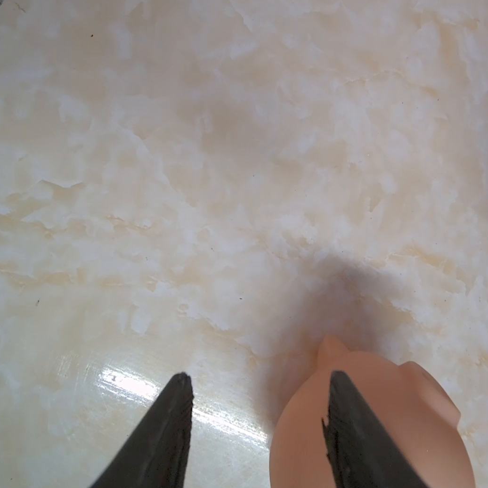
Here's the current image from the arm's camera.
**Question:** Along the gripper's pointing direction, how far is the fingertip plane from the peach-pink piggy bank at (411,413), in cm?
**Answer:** 4.1 cm

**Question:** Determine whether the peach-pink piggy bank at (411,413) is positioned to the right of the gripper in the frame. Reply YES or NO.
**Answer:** YES

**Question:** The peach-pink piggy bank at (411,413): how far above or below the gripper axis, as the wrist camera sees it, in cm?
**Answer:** Down: 7.3 cm

